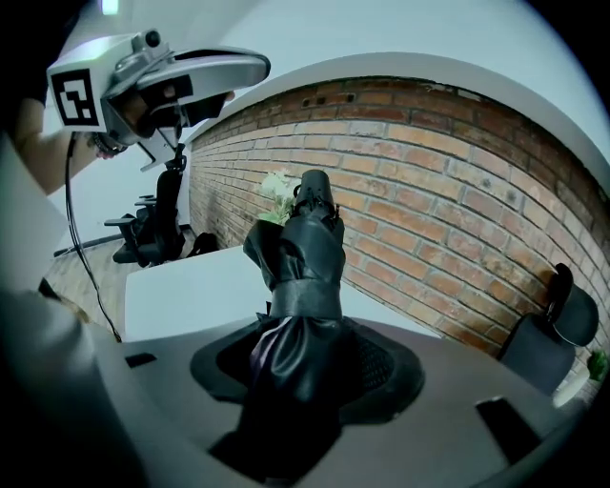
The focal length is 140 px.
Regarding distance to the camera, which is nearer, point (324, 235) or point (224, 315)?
point (324, 235)

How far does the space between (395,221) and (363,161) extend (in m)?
0.204

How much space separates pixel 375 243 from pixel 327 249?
38.4 centimetres

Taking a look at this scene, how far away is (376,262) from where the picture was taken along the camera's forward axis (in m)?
0.429

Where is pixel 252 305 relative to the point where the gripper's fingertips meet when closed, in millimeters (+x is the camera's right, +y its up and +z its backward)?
(-131, -102, -231)

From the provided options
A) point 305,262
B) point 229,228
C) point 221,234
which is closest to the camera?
point 305,262

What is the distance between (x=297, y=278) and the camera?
8.0 cm

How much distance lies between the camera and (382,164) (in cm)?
35.4

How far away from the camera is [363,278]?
1.528 ft

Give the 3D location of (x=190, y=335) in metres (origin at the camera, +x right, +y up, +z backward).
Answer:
(-0.219, -0.172, -0.200)

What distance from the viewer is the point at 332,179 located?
461 millimetres

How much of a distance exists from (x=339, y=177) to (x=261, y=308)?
0.457 metres

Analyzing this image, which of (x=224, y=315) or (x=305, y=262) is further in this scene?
(x=224, y=315)

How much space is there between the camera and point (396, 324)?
360mm

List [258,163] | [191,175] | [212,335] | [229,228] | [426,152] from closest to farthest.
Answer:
[212,335], [426,152], [258,163], [229,228], [191,175]

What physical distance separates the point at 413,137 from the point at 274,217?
484mm

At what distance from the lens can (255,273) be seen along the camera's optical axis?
0.451 m

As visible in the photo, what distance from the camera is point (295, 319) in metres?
0.067

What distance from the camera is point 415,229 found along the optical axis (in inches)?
13.35

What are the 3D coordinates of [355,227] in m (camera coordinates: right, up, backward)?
(0.161, 0.057, -0.448)

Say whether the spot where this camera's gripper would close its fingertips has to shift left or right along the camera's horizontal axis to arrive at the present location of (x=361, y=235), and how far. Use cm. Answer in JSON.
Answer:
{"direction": "right", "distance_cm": 18.5}

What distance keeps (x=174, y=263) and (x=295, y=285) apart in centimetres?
51.6

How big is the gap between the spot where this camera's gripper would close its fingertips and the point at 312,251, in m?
0.054

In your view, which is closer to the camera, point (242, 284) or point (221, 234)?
point (242, 284)

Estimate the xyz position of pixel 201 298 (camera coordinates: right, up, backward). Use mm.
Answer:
(-265, -137, -305)

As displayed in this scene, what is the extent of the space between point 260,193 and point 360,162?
51.1 cm

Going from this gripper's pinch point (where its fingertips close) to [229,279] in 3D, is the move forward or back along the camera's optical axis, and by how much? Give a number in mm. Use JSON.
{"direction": "forward", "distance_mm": 286}
